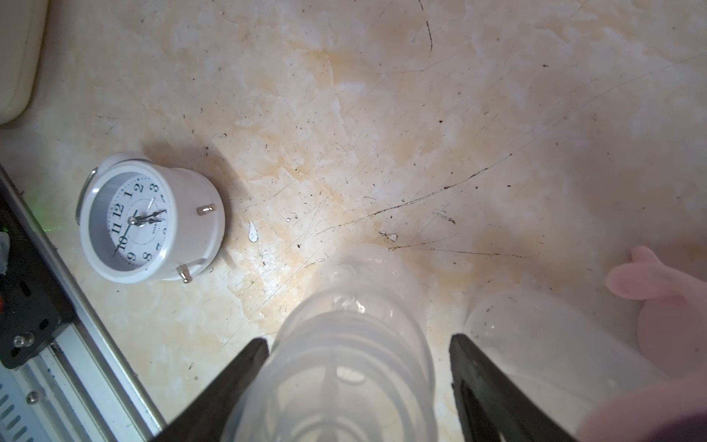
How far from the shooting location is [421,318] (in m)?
0.20

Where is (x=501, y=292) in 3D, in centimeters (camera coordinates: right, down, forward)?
(11.2, 5.4, 19.1)

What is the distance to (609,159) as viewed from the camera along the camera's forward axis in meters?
0.19

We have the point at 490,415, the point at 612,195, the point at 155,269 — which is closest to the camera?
the point at 490,415

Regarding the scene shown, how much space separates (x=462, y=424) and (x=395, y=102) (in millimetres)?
197

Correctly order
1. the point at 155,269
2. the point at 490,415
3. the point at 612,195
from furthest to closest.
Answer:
the point at 612,195, the point at 155,269, the point at 490,415

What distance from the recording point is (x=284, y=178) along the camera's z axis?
211 mm

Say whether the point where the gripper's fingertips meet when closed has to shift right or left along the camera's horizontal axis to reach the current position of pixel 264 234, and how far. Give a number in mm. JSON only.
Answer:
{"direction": "left", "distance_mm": 78}

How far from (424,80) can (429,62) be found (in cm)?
1.5

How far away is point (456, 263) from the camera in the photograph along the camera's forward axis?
195 mm

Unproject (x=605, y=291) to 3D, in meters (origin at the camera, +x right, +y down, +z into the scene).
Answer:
(0.186, 0.052, 0.184)

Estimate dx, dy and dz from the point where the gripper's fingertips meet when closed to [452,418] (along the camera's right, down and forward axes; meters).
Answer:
(0.073, 0.093, 0.095)

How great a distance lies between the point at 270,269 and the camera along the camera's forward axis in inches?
8.20

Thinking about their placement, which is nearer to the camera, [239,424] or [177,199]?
[239,424]

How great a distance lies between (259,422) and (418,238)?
0.15m

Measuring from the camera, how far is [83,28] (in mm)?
236

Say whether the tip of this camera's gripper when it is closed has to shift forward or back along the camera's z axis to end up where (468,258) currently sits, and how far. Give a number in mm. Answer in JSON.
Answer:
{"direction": "forward", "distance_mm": 100}

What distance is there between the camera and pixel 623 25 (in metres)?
0.19

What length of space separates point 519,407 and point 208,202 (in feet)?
0.69

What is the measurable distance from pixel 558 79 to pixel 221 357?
34.7 centimetres

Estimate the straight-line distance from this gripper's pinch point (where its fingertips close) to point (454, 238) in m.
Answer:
0.13

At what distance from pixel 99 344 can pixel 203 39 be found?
27.1 centimetres

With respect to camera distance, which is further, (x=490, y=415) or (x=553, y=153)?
(x=553, y=153)

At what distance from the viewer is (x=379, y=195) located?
0.20 m

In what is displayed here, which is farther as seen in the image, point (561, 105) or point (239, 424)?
point (561, 105)

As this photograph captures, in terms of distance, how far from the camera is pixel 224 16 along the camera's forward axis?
223 millimetres

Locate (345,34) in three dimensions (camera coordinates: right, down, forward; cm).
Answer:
(-0.9, -14.7, 21.2)
